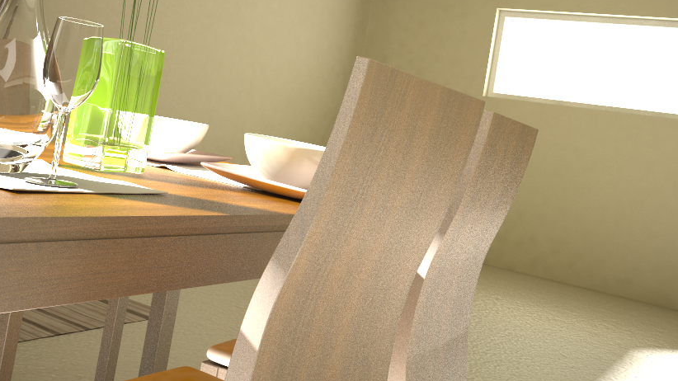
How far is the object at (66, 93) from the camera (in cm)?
103.4
